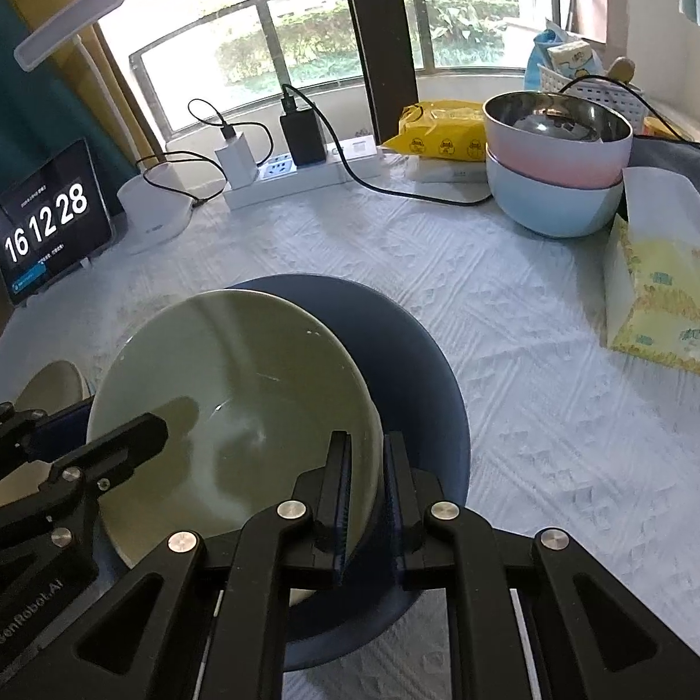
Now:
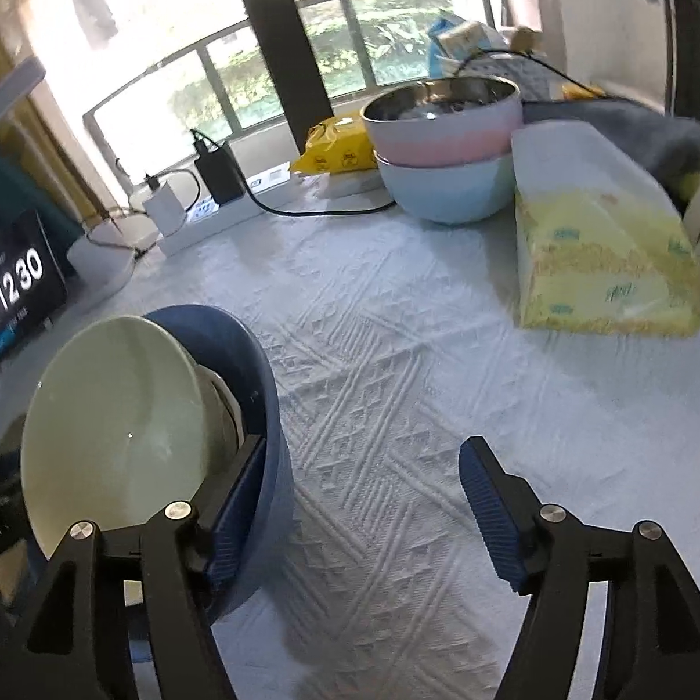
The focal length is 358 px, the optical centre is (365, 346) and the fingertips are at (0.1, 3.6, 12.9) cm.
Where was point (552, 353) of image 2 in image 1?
[629, 376]
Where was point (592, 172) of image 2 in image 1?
[687, 226]
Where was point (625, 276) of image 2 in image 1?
[698, 323]
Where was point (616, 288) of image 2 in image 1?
[688, 331]
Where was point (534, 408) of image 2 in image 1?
[614, 423]
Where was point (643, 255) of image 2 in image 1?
out of view
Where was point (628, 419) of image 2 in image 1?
[681, 444]
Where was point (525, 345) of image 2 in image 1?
[608, 365]
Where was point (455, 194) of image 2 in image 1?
[560, 211]
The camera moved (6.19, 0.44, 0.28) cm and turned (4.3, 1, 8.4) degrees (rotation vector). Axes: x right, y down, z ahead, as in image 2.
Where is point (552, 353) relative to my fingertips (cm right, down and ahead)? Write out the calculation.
Match in image 1: (629, 376)
Lens distortion: too large to triangulate
Estimated depth ≈ 18.1 cm
Right of the camera ≈ 10.5 cm
Down from the camera ≈ 0.3 cm
Offset = (right, down, depth) - fingertips = (10.5, 0.3, 18.1) - (0.1, 3.6, 12.9) = (10.4, -3.3, 5.2) cm
Between the fingers? no
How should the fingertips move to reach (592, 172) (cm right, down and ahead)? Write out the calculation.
Match in image 1: (687, 226)
Lens distortion: too large to triangulate
Estimated depth ≈ 15.6 cm
Right of the camera ≈ 13.0 cm
Down from the camera ≈ -10.0 cm
Offset = (right, down, depth) - fingertips = (13.0, -10.0, 15.6) - (0.1, 3.6, 12.9) = (12.9, -13.6, 2.7) cm
Between the fingers? no
